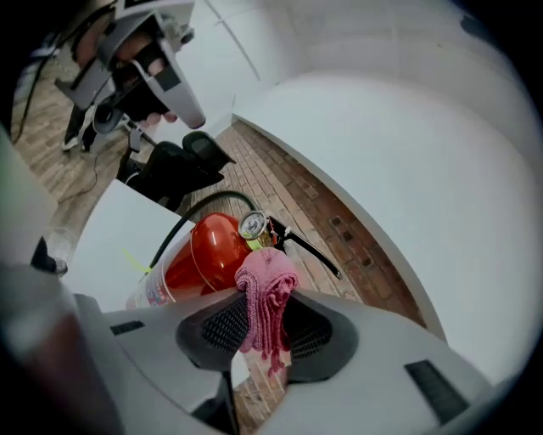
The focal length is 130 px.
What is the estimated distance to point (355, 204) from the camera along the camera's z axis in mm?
360

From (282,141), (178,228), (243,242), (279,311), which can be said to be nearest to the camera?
(279,311)

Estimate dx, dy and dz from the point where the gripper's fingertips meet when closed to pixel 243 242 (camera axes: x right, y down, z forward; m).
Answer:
(-0.022, -0.032, 0.042)

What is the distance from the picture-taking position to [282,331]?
0.086 m

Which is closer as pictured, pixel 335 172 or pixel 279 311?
pixel 279 311

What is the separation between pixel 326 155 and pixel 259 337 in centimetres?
58.2

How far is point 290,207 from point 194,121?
1.784 feet

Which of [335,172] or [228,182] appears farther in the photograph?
[228,182]

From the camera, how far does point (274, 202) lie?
67.9 cm

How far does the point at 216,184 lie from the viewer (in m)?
1.057

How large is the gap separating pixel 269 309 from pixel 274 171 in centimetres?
81.4

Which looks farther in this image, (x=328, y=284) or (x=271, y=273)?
(x=328, y=284)

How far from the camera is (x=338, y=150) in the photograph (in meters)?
0.442

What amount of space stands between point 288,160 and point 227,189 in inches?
19.55

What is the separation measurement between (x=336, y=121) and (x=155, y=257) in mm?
901

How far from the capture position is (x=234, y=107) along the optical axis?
1.687m

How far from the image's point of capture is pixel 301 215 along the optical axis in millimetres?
576

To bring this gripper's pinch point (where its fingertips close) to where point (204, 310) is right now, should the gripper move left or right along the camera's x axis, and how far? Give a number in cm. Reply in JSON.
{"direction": "left", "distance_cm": 2.9}

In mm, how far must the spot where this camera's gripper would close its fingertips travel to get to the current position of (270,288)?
20

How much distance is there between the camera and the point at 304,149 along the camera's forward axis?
53.6cm

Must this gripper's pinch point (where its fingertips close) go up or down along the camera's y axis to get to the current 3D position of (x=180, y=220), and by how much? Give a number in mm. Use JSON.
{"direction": "up", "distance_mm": 62}

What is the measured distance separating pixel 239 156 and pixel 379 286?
4.292 ft

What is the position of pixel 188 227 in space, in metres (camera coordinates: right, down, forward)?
(-0.433, 0.014, 0.642)

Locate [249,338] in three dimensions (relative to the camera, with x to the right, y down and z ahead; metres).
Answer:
(-0.015, 0.092, 0.083)

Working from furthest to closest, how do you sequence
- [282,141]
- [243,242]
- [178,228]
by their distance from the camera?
1. [282,141]
2. [178,228]
3. [243,242]

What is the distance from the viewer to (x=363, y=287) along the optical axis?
13.88 inches

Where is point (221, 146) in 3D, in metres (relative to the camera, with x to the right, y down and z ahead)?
(-0.603, -1.026, 1.484)
